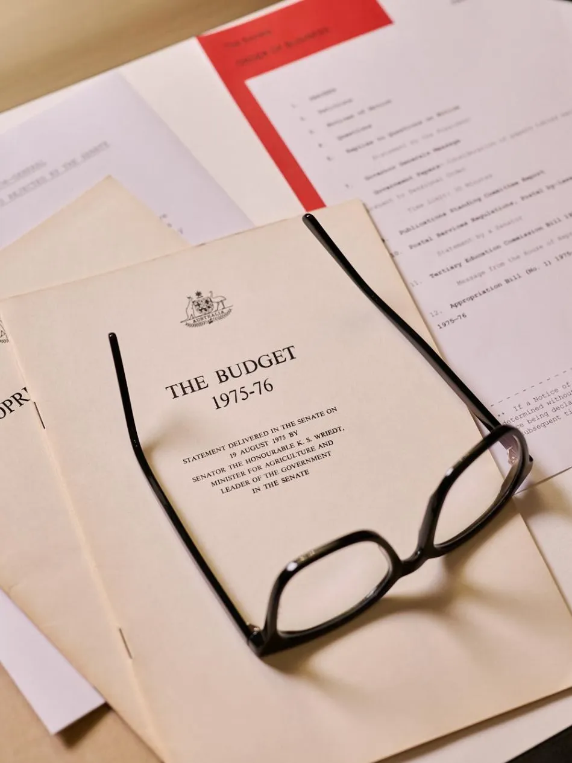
What's the distance to the eyeglass temple arm near (164,498) from the camera position?
A: 225 millimeters
B: 113 millimeters
C: 444 millimeters
Answer:
C
For my lab report, what is the width of the black-framed eyeglasses near (359,544)?
A: 95 millimeters
B: 149 millimeters
Answer:
B
The eyeglass temple arm near (164,498) and the black-framed eyeglasses near (359,544): distance?
A: 45 millimeters
B: 80 millimeters
Answer:
B
